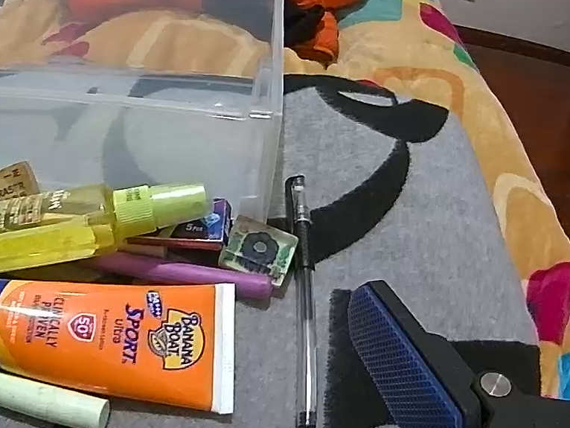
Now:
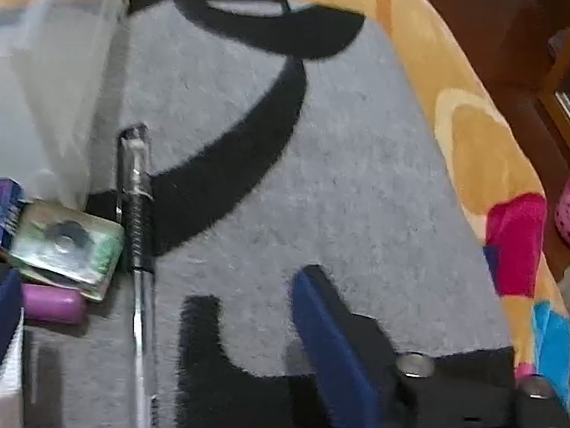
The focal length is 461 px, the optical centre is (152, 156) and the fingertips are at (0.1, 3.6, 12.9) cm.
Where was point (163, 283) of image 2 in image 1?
[318, 279]
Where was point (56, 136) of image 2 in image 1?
[262, 176]
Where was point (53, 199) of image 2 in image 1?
[252, 217]
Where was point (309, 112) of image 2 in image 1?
[412, 178]
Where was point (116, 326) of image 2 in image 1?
[288, 304]
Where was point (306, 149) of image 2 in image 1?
[410, 202]
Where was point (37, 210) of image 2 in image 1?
[240, 223]
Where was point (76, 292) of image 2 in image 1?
[267, 279]
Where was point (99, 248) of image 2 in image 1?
[282, 251]
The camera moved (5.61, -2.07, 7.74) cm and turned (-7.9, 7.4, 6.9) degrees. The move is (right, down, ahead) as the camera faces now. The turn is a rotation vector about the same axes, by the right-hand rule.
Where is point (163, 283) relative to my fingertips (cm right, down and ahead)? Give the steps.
Match in image 1: (318, 279)
Lens distortion: too large to triangulate
Depth by eye ≈ 15.3 cm
Right of the camera = (x − centre x) × depth / focal length = (163 − 152) × 15.3 / 461 = 0.4 cm
Down from the camera = (y − centre y) × depth / focal length = (283 − 156) × 15.3 / 461 = 4.2 cm
Offset = (right, down, depth) − fingertips = (0.4, 4.2, 15.3) − (0.1, 3.6, 12.9) = (0.3, 0.6, 2.4) cm
Between the fingers? no
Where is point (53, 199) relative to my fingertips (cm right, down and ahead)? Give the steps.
Match in image 1: (252, 217)
Lens distortion: small
With the camera's turn undone = (252, 217) rotated by (7.9, -7.4, -6.9) degrees = (193, 144)
Parallax in x = 193 − 53 = 140 px
Pixels from centre = 193 − 152 = 41 px
Depth = (focal length × move right − pixels from centre × move ahead) / parallax = (461 × 5.61 − 41 × 7.74) / 140 = (2586.21 − 317.34) / 140 = 2268.87 / 140 = 16.2 cm
Right of the camera = (x − centre x) × depth / focal length = (53 − 152) × 16.2 / 461 = -3.5 cm
Down from the camera = (y − centre y) × depth / focal length = (199 − 156) × 16.2 / 461 = 1.5 cm
Offset = (right, down, depth) − fingertips = (-3.5, 1.5, 16.2) − (0.1, 3.6, 12.9) = (-3.6, -2.1, 3.3) cm
Between the fingers? no
